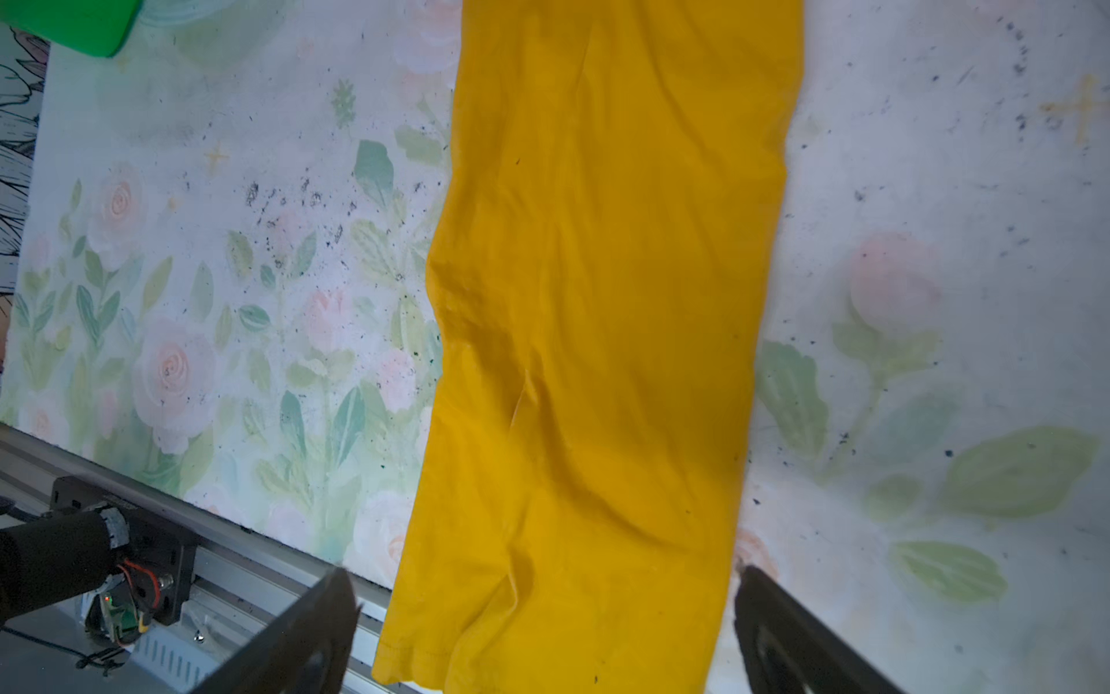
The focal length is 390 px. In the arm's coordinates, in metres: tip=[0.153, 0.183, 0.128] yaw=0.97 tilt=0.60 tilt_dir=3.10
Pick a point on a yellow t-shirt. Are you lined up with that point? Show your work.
Yellow t-shirt: at (599, 261)
Going straight down, the gripper lands at: (616, 475)
Gap right in the picture: about -0.009 m
Gap up in the picture: about 0.110 m
Picture right, in the arm's axes = (cos(yaw), sin(yaw)) = (cos(0.97), sin(0.97)) = (0.565, 0.825)
Picture up, in the arm's axes = (-sin(yaw), cos(yaw)) = (-0.825, 0.565)
Move = gap right * picture right + gap up * picture up = -0.009 * (0.565, 0.825) + 0.110 * (-0.825, 0.565) = (-0.096, 0.055) m
Goal = tip + move = (0.153, 0.183) + (-0.096, 0.055) = (0.057, 0.238) m
Length of the move = sqrt((-0.096)^2 + 0.055^2) = 0.111 m
Lined up (within 0.02 m)? 0.111 >= 0.02, so no
